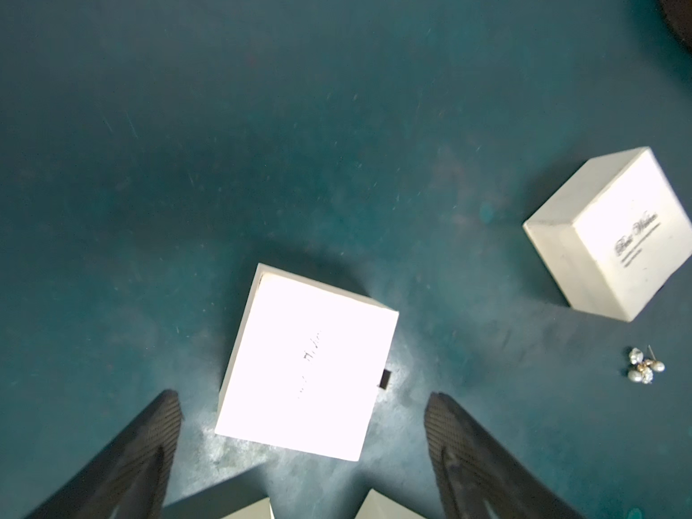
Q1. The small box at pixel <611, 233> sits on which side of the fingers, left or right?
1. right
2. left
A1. 1.

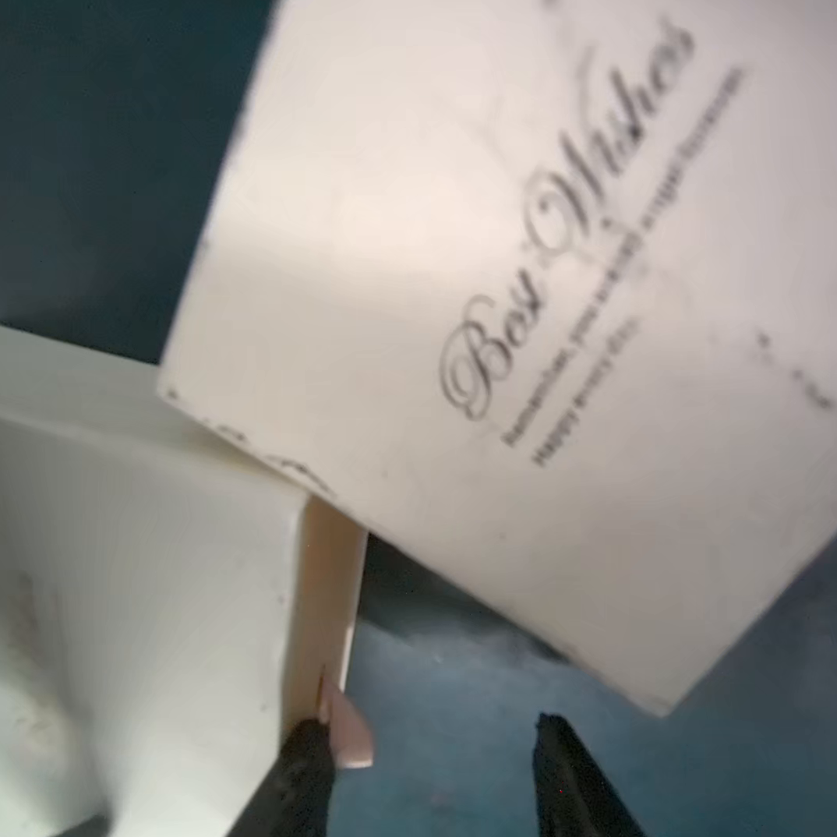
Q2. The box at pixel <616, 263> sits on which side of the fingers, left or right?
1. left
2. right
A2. 2.

